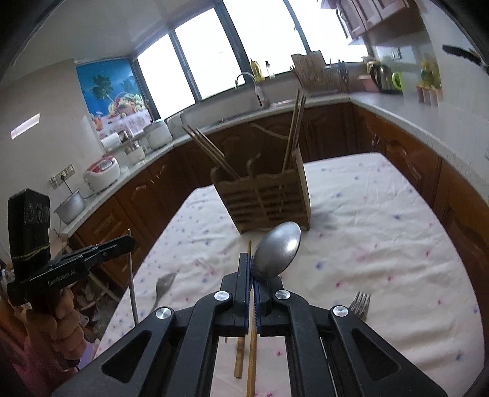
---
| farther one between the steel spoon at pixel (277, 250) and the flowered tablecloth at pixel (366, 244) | the flowered tablecloth |
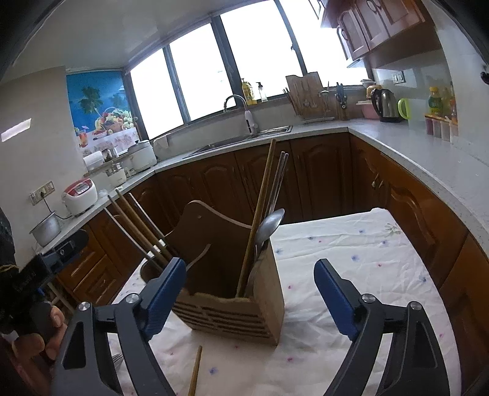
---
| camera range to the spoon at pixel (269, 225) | 138 mm |
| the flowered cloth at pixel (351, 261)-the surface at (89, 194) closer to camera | the flowered cloth at pixel (351, 261) |
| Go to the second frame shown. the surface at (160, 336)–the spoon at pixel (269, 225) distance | 245 mm |
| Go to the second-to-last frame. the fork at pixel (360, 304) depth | 159 mm |
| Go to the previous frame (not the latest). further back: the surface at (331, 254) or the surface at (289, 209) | the surface at (289, 209) |
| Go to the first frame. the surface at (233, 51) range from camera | 1198 mm |
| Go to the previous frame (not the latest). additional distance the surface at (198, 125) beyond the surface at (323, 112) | 737 mm |
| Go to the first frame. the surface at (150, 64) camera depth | 1394 mm |
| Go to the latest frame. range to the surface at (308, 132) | 865 mm |
